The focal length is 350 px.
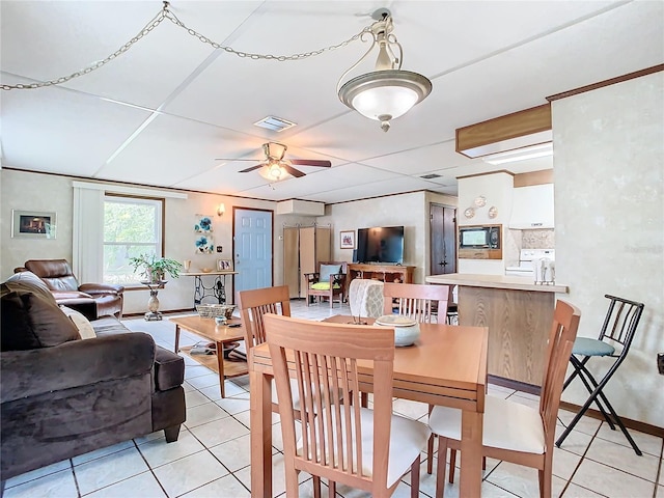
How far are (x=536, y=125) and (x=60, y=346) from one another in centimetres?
361

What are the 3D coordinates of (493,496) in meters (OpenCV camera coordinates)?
(0.76, 1.17, 1.64)

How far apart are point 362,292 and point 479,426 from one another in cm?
335

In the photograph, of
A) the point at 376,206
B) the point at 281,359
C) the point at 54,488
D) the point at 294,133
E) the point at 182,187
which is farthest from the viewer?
the point at 376,206

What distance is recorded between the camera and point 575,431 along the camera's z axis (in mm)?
2260

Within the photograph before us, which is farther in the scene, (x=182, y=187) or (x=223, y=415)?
(x=182, y=187)

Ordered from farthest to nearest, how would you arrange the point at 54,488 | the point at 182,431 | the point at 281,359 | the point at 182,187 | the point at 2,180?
1. the point at 182,187
2. the point at 2,180
3. the point at 182,431
4. the point at 54,488
5. the point at 281,359

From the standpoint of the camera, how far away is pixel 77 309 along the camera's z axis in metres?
3.61

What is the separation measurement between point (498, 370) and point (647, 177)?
1.82m

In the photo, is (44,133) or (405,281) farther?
(405,281)

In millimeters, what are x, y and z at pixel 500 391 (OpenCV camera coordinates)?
(1406, 1189, 2885)

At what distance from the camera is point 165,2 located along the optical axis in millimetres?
1671

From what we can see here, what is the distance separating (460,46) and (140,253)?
6.17 metres

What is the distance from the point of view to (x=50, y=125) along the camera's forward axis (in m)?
3.30

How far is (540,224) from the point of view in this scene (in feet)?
17.1

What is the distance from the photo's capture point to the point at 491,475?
1.80 meters

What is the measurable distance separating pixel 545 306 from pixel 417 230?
4240 millimetres

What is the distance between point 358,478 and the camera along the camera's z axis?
3.67ft

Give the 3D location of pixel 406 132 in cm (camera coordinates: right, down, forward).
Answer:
(75, -117, 348)

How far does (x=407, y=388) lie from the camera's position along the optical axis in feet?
3.95

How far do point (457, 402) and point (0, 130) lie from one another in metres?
4.69

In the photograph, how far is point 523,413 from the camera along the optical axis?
5.02 feet

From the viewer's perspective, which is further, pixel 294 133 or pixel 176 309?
pixel 176 309
